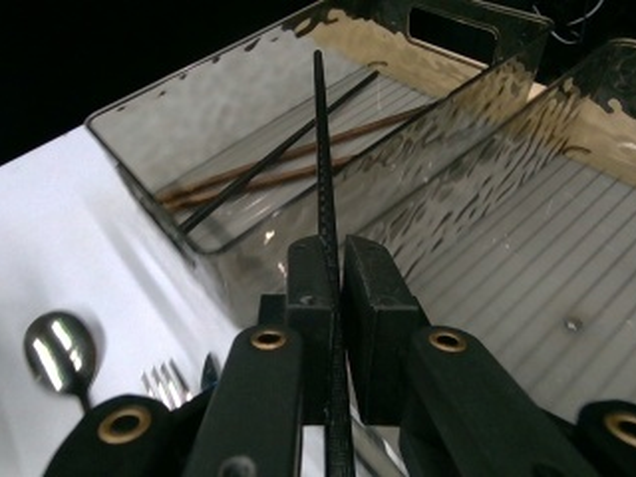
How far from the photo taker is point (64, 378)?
0.732ft

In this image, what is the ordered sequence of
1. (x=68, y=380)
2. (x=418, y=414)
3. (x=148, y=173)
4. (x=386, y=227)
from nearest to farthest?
(x=418, y=414), (x=386, y=227), (x=68, y=380), (x=148, y=173)

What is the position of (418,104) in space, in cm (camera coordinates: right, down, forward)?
(8.1, -10.9, 35.6)

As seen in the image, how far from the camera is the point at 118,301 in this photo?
0.26 meters

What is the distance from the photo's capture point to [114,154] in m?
0.23

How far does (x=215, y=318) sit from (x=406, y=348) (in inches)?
7.62

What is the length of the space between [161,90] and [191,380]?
0.622 ft

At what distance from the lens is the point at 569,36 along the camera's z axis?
1.34 m

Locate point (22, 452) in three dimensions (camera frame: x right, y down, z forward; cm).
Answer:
(-15.3, 11.1, 21.1)

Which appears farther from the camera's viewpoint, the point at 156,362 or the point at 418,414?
the point at 156,362

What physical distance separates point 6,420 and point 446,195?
26.3 cm

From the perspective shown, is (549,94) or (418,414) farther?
(549,94)

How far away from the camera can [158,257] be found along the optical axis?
28.4 centimetres

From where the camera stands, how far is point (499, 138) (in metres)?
0.22

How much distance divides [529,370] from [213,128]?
26.2cm

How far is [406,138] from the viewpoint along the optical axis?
23.0 cm

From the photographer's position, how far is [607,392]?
0.675 feet
